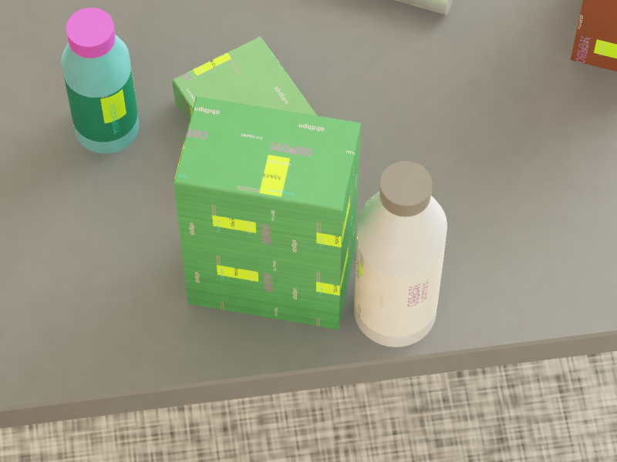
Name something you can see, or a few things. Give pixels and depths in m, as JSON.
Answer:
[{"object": "bottle", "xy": [99, 82], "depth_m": 1.241}]

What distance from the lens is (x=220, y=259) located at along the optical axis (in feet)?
3.920

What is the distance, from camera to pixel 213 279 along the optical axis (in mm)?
1221

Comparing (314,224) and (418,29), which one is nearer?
(314,224)

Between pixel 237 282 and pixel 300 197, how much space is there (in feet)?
0.392

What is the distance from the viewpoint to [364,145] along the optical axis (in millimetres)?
1318

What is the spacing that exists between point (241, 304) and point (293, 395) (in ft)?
2.389

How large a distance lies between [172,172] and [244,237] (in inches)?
6.25

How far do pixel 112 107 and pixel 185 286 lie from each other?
0.415ft

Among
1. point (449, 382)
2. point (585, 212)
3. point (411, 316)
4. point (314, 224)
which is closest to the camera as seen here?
point (314, 224)

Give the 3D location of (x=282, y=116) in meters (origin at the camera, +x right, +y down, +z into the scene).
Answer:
(-0.015, -0.068, 1.144)

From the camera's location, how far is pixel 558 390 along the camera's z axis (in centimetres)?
196.5

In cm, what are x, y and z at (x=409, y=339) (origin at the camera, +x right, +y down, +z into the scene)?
(6.4, 6.9, 123.7)

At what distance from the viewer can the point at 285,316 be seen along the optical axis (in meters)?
1.247

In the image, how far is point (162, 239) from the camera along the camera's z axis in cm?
128.3

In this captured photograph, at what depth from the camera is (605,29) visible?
1.309 meters

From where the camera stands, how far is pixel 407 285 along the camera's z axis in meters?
1.169

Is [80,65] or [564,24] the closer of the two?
[80,65]
